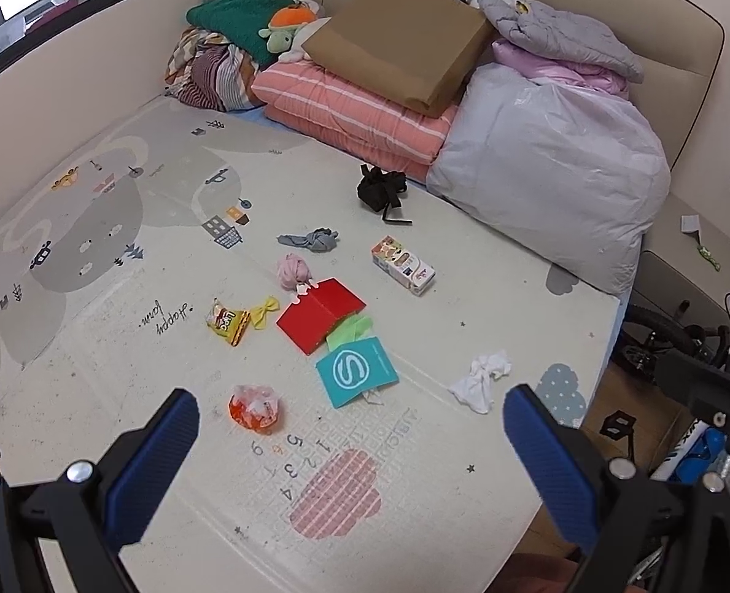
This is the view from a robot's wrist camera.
Input: Which is the more faraway one, pixel (x=116, y=207) or pixel (x=373, y=388)?
(A) pixel (x=116, y=207)
(B) pixel (x=373, y=388)
Output: (A) pixel (x=116, y=207)
Input: How far does the camera sit from pixel (x=590, y=283)?
(A) 70.9 cm
(B) 17.1 cm
(C) 34.8 cm
(D) 8.4 cm
Output: (A) 70.9 cm
Input: Pixel (x=70, y=142) is how far from the camera?
(A) 159.9 cm
(B) 102.8 cm
Output: (B) 102.8 cm
Input: Guess how far pixel (x=312, y=131) is from the lens.
(A) 44.3 cm
(B) 95.6 cm
(C) 140.4 cm
(D) 65.1 cm
Output: (B) 95.6 cm
Input: Estimate the camera's range to pixel (x=376, y=555).
(A) 45.7 cm
(B) 20.7 cm
(C) 13.9 cm
(D) 30.7 cm
Output: (A) 45.7 cm
Input: What's the depth to pixel (x=613, y=57)?
(A) 95.1 cm
(B) 55.3 cm
Output: (B) 55.3 cm
